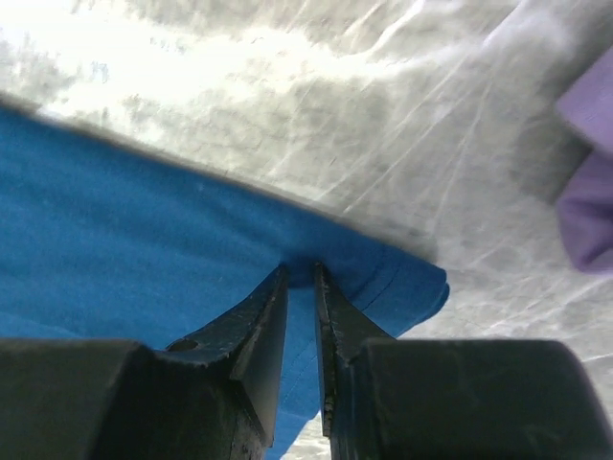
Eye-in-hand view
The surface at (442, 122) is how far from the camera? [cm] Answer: It's about 11.0 cm away.
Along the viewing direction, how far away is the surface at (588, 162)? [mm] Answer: It's 112 mm away.
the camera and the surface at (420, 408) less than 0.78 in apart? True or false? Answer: False.
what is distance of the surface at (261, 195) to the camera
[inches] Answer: The depth is 5.1 in.
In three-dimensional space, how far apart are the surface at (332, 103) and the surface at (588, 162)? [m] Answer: 0.079 m
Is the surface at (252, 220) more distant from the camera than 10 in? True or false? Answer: False.
